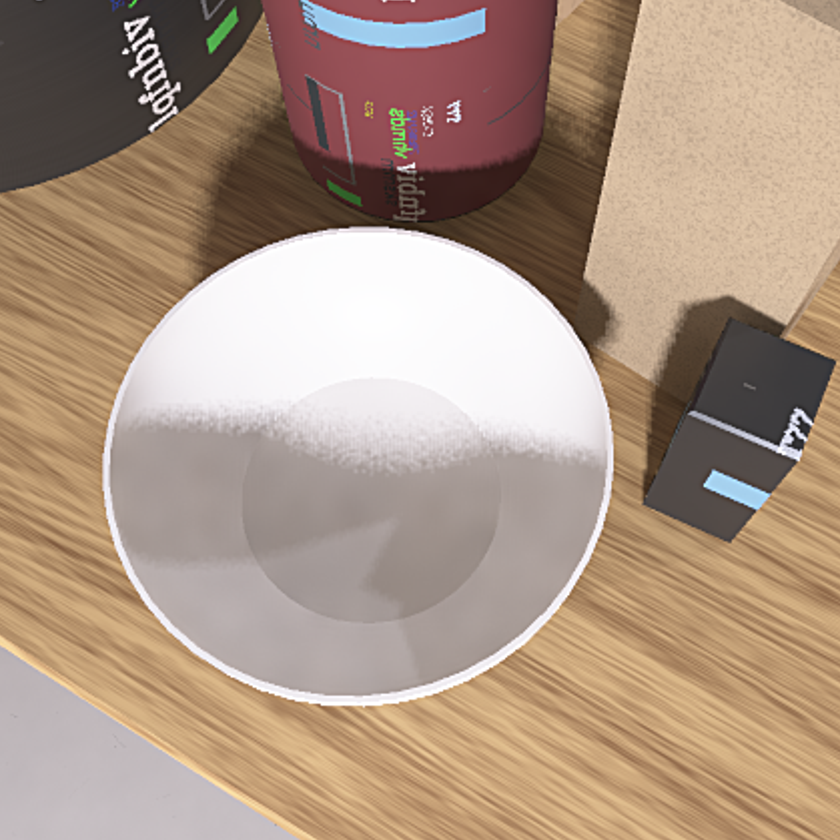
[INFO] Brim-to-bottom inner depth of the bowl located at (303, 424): 3.4 cm
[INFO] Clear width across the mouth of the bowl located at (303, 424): 10.9 cm
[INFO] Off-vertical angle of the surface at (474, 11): 0 deg
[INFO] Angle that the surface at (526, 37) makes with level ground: 90 deg
